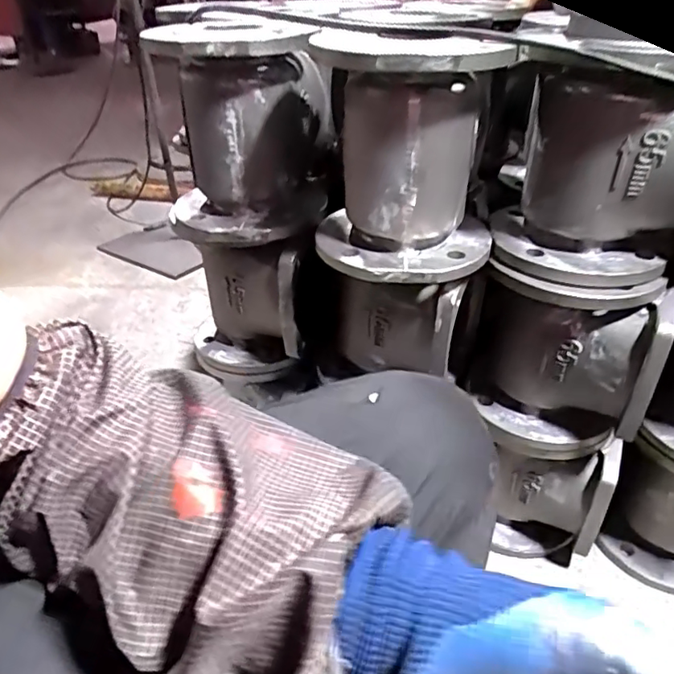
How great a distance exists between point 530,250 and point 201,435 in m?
0.397

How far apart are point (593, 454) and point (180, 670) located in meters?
0.532

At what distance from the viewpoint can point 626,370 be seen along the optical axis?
53.6cm

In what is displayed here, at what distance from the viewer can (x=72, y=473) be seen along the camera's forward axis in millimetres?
241

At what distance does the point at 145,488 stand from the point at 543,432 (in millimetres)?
493

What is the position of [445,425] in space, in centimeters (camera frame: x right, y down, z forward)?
(6.0, 4.8, 30.9)

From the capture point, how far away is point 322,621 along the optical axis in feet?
0.655

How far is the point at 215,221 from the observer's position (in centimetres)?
60.9

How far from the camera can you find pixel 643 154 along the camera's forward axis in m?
0.463

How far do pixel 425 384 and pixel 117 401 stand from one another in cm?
16.6

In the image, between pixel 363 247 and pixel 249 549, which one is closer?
pixel 249 549

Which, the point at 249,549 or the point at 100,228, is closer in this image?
the point at 249,549

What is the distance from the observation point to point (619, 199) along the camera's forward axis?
19.60 inches

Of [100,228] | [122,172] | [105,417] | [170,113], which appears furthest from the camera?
[122,172]

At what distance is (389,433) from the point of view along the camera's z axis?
0.305 meters

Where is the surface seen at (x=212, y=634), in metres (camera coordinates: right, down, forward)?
(-0.045, 0.109, 0.206)

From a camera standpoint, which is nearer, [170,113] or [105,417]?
[105,417]

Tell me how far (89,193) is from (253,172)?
4.806 feet

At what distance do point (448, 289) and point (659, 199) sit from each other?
19.7 cm

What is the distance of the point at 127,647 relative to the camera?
0.746ft

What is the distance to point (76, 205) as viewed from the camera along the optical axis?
5.969 feet

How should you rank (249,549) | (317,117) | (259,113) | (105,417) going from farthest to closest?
1. (317,117)
2. (259,113)
3. (105,417)
4. (249,549)

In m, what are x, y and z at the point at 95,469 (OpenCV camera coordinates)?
(-0.104, 0.057, 0.243)
